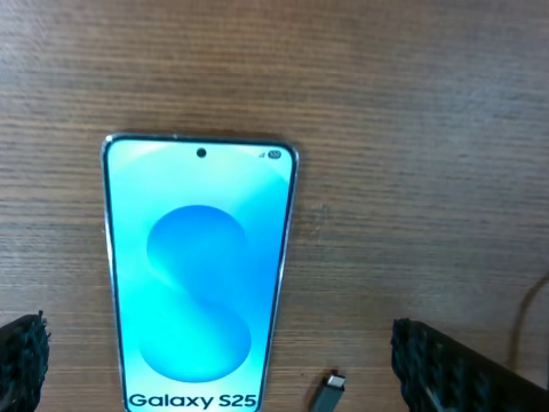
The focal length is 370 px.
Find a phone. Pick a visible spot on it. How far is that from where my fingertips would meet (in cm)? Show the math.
Where the fingertips would meet: pixel (223, 338), depth ≈ 9.5 cm
Phone: pixel (199, 190), depth ≈ 13.9 cm
Ahead = object depth - fingertip depth = 13.9 - 9.5 = 4.4 cm
Right of the fingertips ≈ -0.9 cm
Down from the fingertips ≈ -4.0 cm
Straight-line distance = √(ahead² + right² + down²) = √(4.4² + (-0.9)² + (-4.0)²) = 6.0 cm
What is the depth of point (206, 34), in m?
0.125
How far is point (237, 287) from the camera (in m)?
0.158
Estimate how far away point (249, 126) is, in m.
0.138
